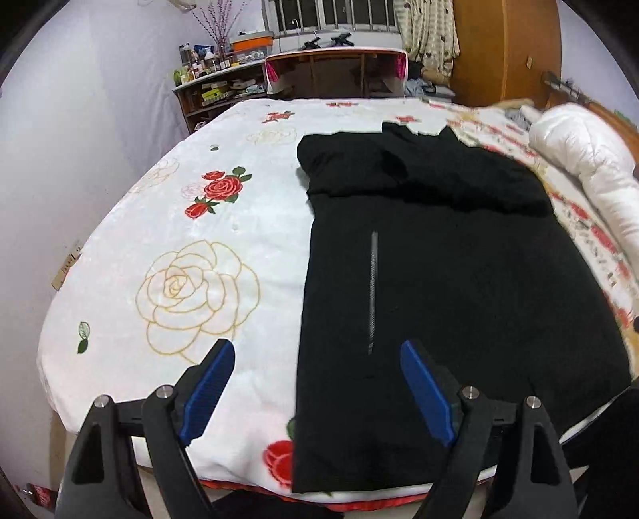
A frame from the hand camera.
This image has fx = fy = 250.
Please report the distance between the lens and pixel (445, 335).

That's 21.2 centimeters.

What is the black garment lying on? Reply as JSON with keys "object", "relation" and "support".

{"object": "black garment", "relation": "on", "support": "bed"}

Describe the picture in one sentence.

A black garment lies on a bed with a white, rose-patterned sheet, with two blue-padded grippers in the foreground and furniture by the window behind.

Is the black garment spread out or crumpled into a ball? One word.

Spread

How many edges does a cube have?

Twelve edges

